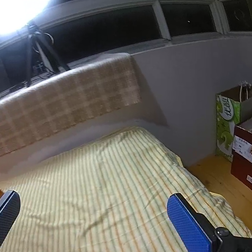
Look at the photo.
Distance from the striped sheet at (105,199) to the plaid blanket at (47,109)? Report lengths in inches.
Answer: It comes to 10.2 in.
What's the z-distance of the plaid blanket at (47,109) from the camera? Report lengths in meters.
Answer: About 0.402 m from the camera.
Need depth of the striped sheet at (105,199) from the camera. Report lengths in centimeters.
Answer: 27.3 cm, roughly.
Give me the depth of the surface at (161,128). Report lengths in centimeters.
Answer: Looks like 54.9 cm.
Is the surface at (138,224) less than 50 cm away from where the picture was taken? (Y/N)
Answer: Y.
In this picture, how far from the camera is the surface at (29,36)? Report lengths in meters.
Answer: The surface at (29,36) sits about 0.402 m away.
